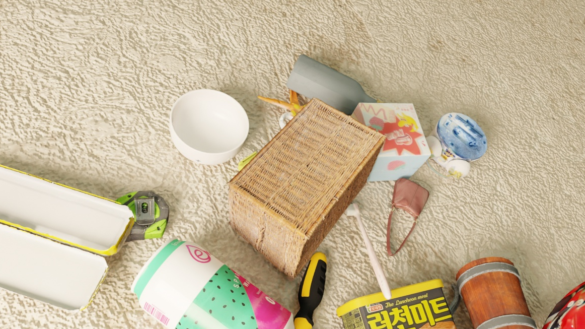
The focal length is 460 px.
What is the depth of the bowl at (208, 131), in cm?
62.8
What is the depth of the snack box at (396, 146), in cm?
69.1
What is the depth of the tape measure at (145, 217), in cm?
55.5
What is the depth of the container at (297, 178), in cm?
58.7
